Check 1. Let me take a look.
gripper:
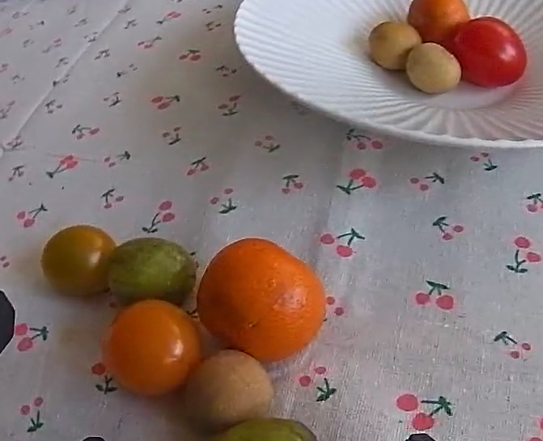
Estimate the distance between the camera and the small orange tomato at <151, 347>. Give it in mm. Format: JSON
{"estimate_mm": 186}
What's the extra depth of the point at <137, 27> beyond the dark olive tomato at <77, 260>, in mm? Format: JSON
{"estimate_mm": 179}
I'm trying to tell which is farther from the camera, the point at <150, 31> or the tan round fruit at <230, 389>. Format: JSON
{"estimate": "point at <150, 31>"}
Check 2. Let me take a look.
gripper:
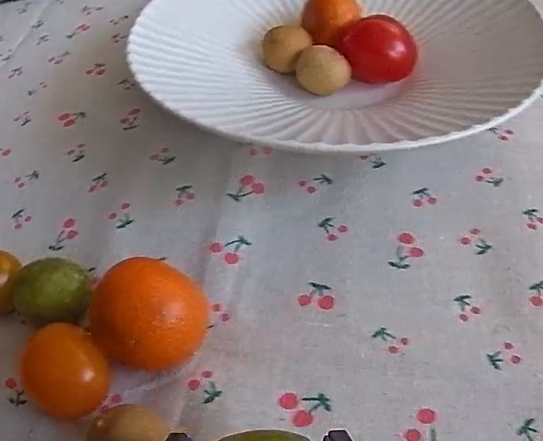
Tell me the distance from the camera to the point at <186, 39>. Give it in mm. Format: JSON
{"estimate_mm": 317}
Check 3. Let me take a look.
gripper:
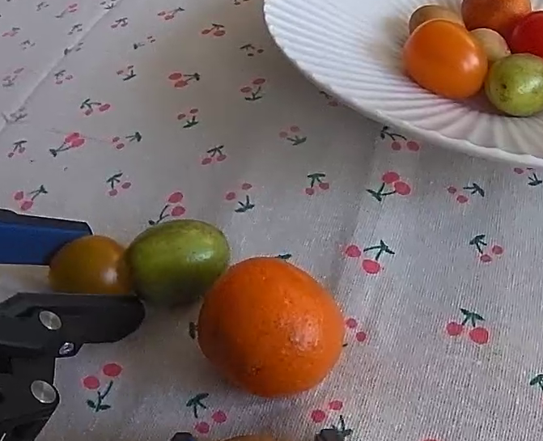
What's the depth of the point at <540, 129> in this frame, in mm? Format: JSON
{"estimate_mm": 226}
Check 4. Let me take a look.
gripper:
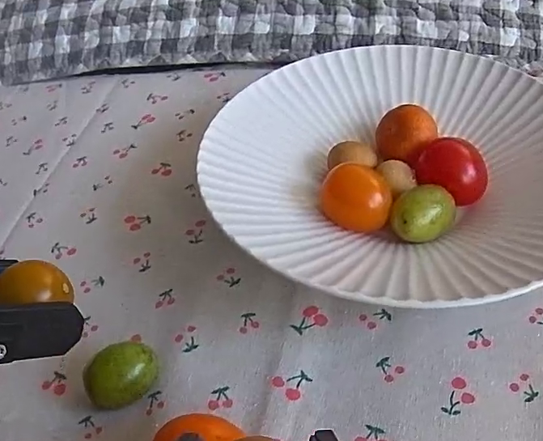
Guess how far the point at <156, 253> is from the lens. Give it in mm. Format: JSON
{"estimate_mm": 330}
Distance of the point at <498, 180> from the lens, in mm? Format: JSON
{"estimate_mm": 314}
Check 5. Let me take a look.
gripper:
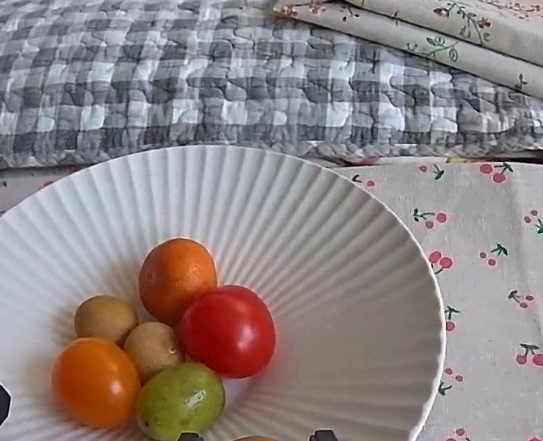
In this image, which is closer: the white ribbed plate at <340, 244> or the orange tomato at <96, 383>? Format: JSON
{"estimate": "orange tomato"}
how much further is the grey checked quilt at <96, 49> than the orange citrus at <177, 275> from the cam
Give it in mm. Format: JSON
{"estimate_mm": 146}
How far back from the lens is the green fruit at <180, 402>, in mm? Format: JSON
{"estimate_mm": 208}
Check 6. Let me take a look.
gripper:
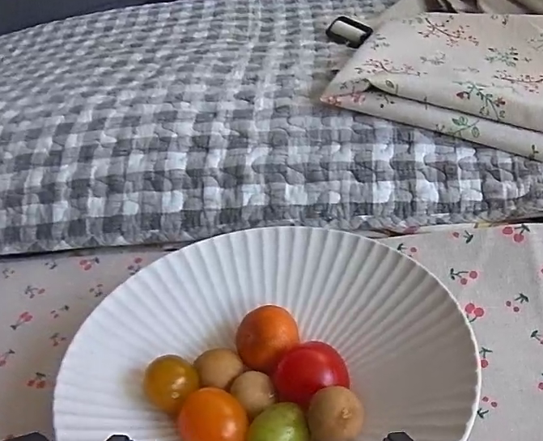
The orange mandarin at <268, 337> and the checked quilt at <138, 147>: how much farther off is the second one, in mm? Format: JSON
{"estimate_mm": 161}
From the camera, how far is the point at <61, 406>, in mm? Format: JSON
{"estimate_mm": 282}
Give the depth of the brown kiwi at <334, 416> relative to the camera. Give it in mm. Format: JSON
{"estimate_mm": 265}
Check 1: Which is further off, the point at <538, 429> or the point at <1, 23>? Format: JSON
{"estimate": "point at <1, 23>"}
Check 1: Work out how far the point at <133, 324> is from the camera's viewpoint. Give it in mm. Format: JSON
{"estimate_mm": 192}
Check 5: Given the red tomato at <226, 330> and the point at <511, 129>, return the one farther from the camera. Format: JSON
{"estimate": "point at <511, 129>"}
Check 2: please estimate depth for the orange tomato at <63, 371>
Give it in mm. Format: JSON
{"estimate_mm": 194}
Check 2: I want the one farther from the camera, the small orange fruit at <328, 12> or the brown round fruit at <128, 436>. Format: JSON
{"estimate": "small orange fruit"}
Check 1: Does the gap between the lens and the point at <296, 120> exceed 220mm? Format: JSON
{"estimate": true}
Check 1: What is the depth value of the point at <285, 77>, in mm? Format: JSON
{"estimate_mm": 256}
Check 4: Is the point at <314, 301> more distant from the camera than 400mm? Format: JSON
{"estimate": false}
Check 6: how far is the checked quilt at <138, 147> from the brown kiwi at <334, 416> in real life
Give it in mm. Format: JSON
{"estimate_mm": 288}
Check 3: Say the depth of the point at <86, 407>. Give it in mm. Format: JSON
{"estimate_mm": 183}
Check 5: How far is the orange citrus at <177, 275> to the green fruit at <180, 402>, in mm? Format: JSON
{"estimate_mm": 58}
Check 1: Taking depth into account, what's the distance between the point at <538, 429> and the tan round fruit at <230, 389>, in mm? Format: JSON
{"estimate_mm": 99}
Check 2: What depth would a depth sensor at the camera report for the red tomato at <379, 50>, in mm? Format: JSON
{"estimate_mm": 294}
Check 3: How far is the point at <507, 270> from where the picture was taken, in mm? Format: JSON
{"estimate_mm": 202}
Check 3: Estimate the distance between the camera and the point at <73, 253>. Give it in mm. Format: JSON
{"estimate_mm": 198}
